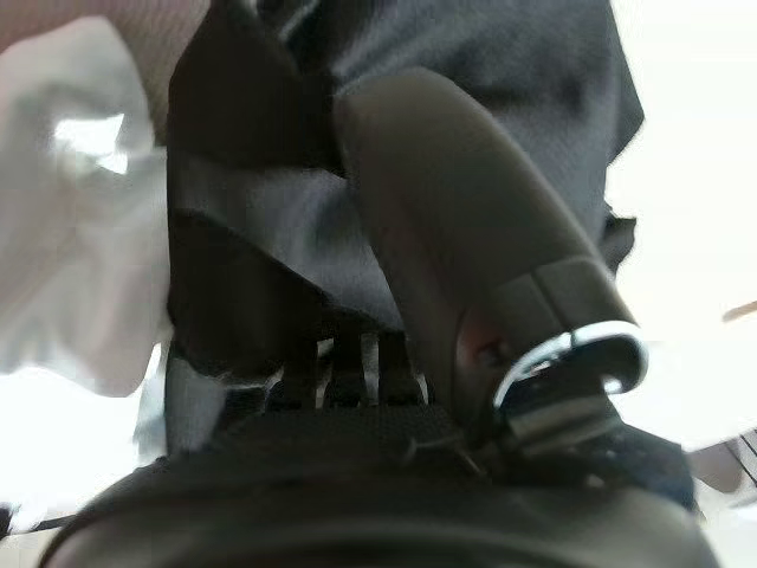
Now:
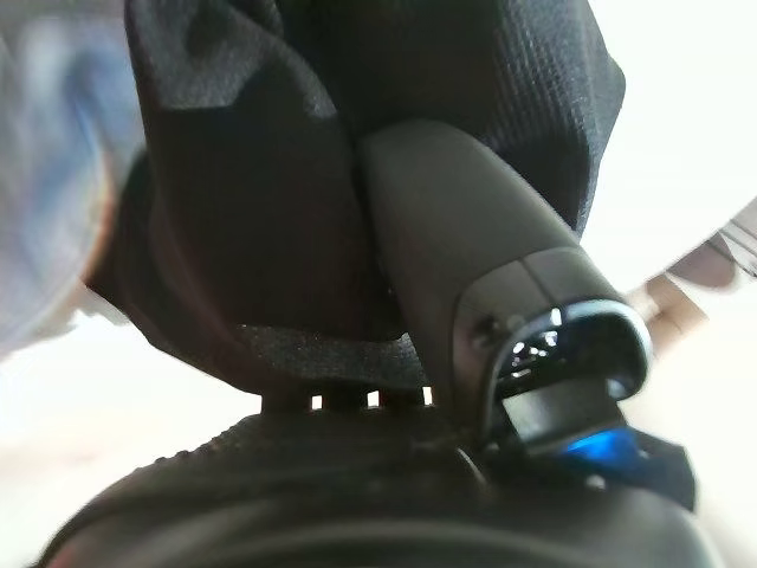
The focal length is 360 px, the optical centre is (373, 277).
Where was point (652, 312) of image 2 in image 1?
hidden
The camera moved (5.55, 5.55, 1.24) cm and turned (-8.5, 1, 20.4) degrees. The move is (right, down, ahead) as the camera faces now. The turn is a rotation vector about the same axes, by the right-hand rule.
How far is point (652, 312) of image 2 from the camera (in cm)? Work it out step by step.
In image 1: hidden, so can't triangulate
Estimated depth ≈ 139.4 cm
